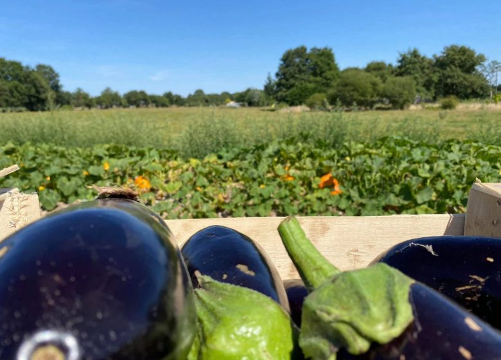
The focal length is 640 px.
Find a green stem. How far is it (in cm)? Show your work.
Pixel: (305, 254)
Endpoints: (282, 220), (322, 282)
Span in the image = √((322 − 282)² + (282 − 220)²) = 74 px
Real span ≈ 4.7 cm
Distance = focal length × real span / span in the image = 640 × 4.7 / 74 = 40.6 cm
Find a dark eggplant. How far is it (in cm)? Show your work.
Pixel: (232, 261)
Endpoints: (187, 240), (286, 295)
Span in the image = √((286 − 187)² + (295 − 240)²) = 113 px
Real span ≈ 8.2 cm
Distance = focal length × real span / span in the image = 640 × 8.2 / 113 = 46.4 cm
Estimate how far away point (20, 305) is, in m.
0.347
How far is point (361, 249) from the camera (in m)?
0.592
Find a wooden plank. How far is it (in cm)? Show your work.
Pixel: (333, 234)
Endpoints: (176, 237), (461, 232)
Span in the image = √((461 − 176)² + (237 − 232)²) = 285 px
Real span ≈ 26.4 cm
Distance = focal length × real span / span in the image = 640 × 26.4 / 285 = 59.3 cm
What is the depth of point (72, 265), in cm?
35.6
